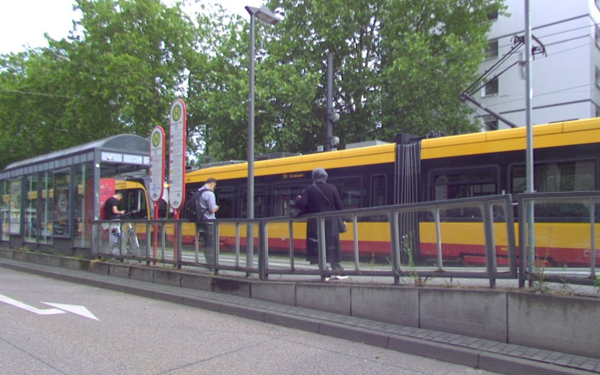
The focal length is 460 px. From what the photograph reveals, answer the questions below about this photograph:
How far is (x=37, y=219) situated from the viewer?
48.4 ft

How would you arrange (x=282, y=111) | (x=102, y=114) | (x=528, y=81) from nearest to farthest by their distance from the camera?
(x=528, y=81)
(x=282, y=111)
(x=102, y=114)

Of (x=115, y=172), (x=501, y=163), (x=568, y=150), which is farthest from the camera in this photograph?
(x=115, y=172)

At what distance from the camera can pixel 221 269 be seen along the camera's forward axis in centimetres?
801

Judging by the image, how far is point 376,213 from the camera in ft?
19.1

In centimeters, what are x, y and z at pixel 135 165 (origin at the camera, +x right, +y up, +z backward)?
(-436, 57, -1272)

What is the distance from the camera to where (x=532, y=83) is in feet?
15.0

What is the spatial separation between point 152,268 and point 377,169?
20.9 ft

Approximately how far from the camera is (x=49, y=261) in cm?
1323

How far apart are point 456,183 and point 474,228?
304cm

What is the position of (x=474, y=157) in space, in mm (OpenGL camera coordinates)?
(4148, 695, -10811)

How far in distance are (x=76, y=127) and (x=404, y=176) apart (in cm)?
3690

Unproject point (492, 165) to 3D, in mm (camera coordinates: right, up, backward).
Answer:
(4437, 496, -10474)

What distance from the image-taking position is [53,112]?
1653 inches

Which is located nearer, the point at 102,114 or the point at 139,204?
the point at 139,204

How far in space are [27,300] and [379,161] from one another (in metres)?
8.65

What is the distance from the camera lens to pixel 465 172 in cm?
1096

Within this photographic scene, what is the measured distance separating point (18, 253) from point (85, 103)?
2245cm

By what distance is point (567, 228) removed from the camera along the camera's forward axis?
9253mm

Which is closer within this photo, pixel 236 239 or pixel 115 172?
pixel 236 239

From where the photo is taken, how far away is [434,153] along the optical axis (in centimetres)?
1159

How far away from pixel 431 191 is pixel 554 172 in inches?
129

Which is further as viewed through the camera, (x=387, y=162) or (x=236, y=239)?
(x=387, y=162)
